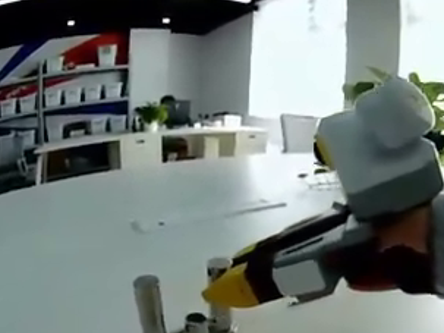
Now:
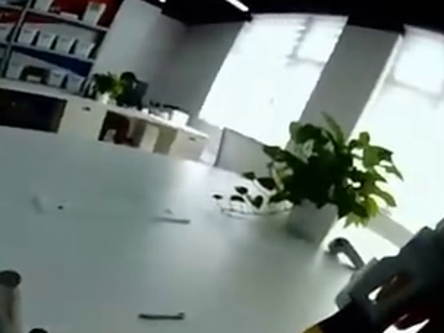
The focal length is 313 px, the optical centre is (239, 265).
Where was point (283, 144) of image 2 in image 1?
[340, 110]
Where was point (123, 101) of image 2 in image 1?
[173, 123]
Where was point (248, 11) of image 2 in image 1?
[251, 1]
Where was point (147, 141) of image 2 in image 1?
[210, 151]
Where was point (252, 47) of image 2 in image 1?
[272, 32]
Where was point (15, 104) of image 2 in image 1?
[69, 161]
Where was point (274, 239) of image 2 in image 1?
hidden
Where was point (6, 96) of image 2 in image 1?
[57, 155]
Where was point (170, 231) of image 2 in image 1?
[272, 215]
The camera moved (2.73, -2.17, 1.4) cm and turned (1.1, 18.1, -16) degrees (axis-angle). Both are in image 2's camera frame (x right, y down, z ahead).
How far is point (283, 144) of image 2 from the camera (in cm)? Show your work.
Match in image 1: (340, 110)
Lens distortion: too large to triangulate
Estimated depth ≈ 311.8 cm
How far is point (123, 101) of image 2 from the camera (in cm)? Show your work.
Match in image 1: (173, 123)
Lens distortion: too large to triangulate
Estimated depth ≈ 302.9 cm
